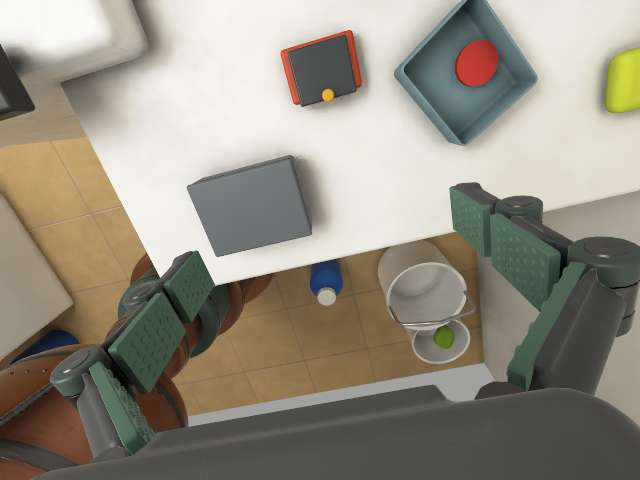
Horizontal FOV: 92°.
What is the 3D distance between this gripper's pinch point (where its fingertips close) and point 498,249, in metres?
0.085

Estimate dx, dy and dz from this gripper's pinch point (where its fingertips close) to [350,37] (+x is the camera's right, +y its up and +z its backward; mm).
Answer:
(38, 265, -234)

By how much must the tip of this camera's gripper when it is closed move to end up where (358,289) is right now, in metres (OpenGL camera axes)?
(0.193, -0.251, -1.396)

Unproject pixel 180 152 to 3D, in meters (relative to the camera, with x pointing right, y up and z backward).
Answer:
(-0.220, 0.138, -0.487)

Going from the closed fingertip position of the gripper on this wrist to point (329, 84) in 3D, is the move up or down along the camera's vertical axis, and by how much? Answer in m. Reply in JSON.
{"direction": "up", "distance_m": 0.211}

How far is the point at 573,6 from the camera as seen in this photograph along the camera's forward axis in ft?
1.346

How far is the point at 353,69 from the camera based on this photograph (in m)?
0.419

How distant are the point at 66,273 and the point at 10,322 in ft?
1.008

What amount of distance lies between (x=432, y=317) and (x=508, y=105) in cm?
113.2

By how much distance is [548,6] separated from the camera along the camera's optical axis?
1.347 feet

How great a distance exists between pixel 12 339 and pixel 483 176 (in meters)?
1.812

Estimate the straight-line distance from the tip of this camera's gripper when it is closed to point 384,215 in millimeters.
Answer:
372

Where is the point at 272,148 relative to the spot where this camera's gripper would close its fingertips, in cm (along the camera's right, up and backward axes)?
(-7.6, 14.3, -31.3)

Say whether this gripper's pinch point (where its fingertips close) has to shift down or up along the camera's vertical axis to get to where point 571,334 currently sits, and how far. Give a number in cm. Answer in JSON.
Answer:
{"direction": "down", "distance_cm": 2.2}

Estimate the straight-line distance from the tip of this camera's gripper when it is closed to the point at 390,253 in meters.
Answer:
1.296

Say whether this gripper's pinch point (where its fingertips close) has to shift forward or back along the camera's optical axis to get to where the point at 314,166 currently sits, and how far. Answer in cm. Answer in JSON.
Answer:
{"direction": "forward", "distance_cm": 32.3}

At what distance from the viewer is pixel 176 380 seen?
181.5cm

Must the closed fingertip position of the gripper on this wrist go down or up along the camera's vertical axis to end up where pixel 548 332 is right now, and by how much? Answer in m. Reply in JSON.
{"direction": "down", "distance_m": 0.021}

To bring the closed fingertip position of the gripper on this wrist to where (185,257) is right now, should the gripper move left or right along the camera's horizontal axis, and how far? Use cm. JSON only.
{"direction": "left", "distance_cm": 7.3}

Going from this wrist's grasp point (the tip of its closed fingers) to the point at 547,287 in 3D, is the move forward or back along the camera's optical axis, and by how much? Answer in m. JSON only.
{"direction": "back", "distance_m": 0.075}
